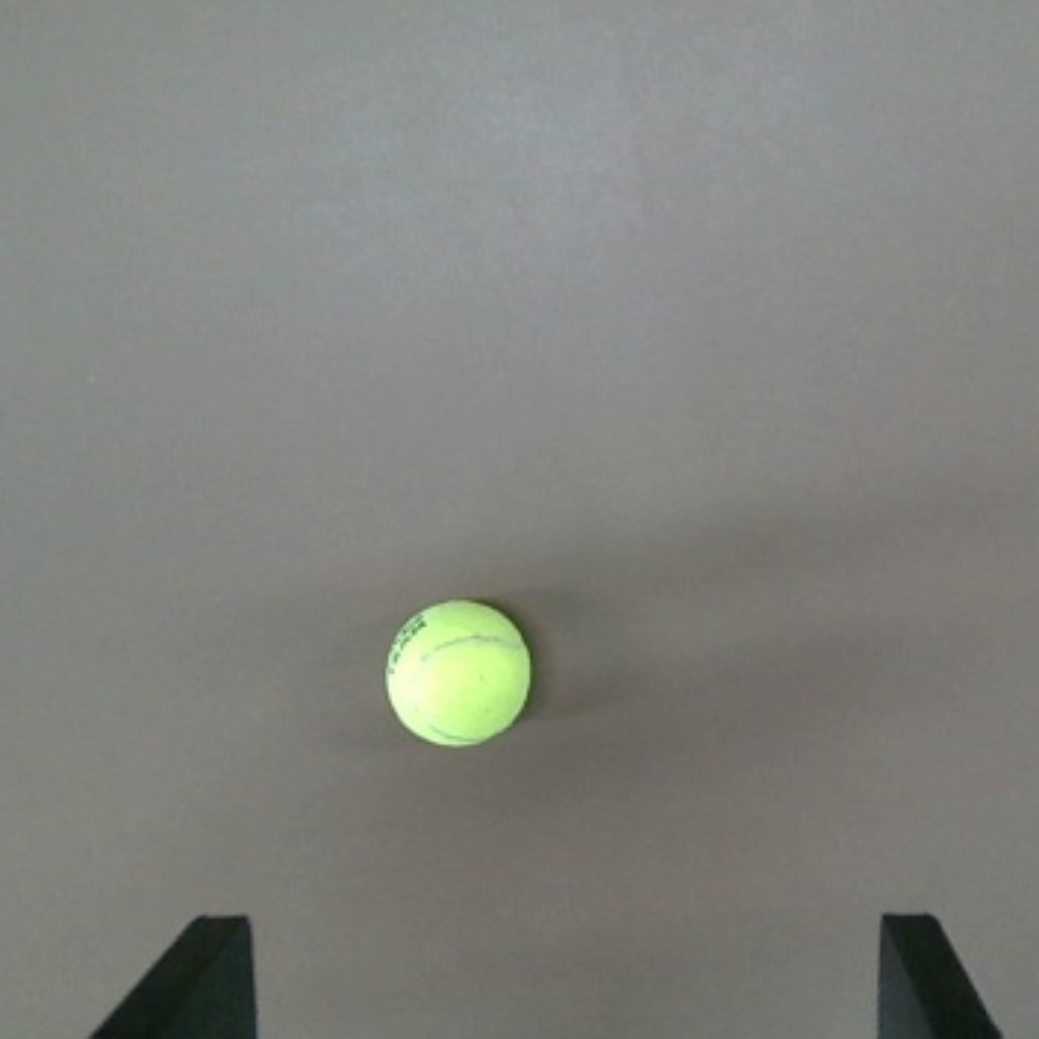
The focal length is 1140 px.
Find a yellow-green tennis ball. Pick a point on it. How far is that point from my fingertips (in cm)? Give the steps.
Where the fingertips would meet: pixel (570, 944), depth ≈ 16.4 cm
Yellow-green tennis ball: pixel (460, 654), depth ≈ 50.2 cm
Forward = object depth - fingertip depth = 50.2 - 16.4 = 33.8 cm
Right of the fingertips ≈ -6.9 cm
Down from the fingertips ≈ 0.0 cm
Straight-line distance = sqrt(forward^2 + right^2 + down^2) = sqrt(33.8^2 + (-6.9)^2 + 0.0^2) = 34.5 cm
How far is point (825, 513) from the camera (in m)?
0.555
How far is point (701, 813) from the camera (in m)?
0.584
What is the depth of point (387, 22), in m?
0.505
